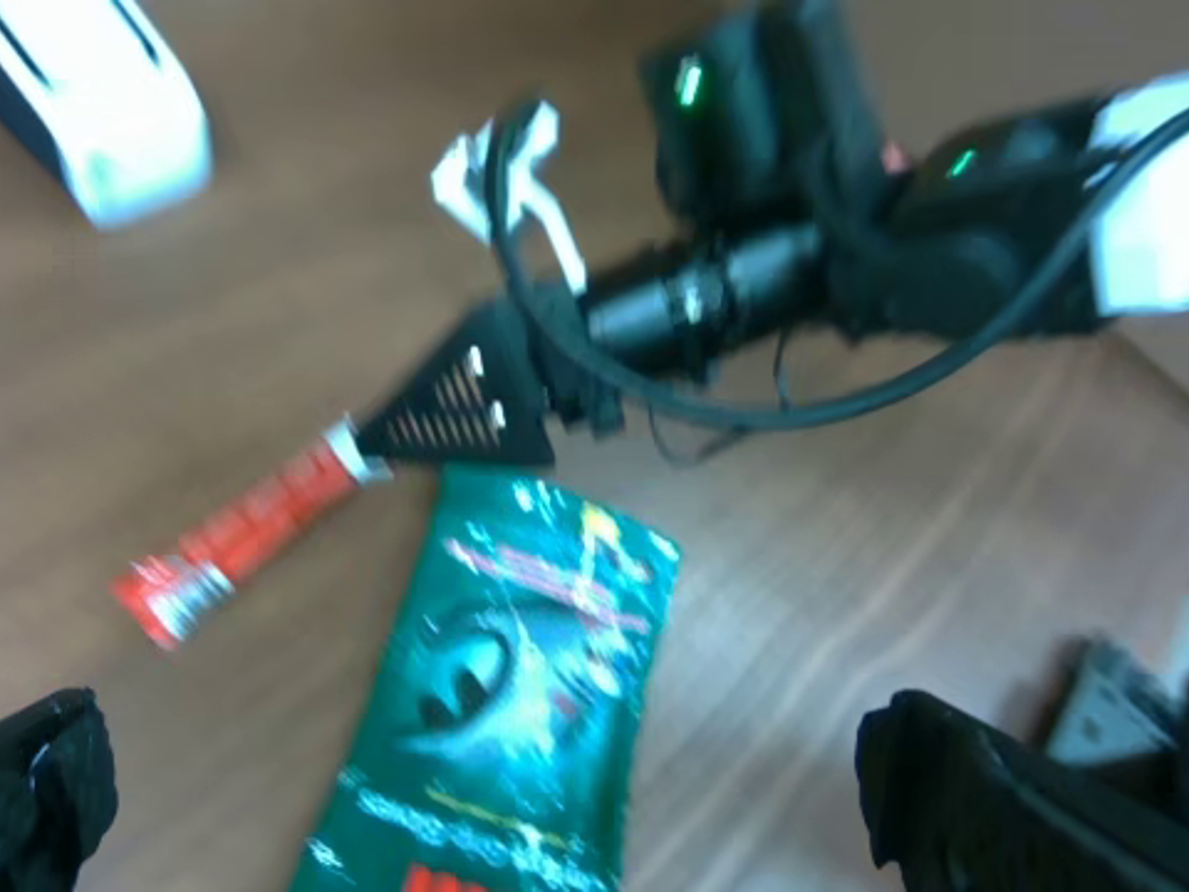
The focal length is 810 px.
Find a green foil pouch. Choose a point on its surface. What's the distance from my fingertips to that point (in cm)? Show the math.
Where the fingertips would meet: pixel (488, 732), depth ≈ 9.5 cm
Green foil pouch: pixel (481, 781), depth ≈ 35.2 cm
Ahead = object depth - fingertip depth = 35.2 - 9.5 = 25.7 cm
Right of the fingertips ≈ -0.6 cm
Down from the fingertips ≈ 11.3 cm
Distance = √(ahead² + right² + down²) = √(25.7² + (-0.6)² + 11.3²) = 28.1 cm
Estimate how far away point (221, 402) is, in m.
0.426
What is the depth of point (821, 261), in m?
0.295
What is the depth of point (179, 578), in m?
0.362
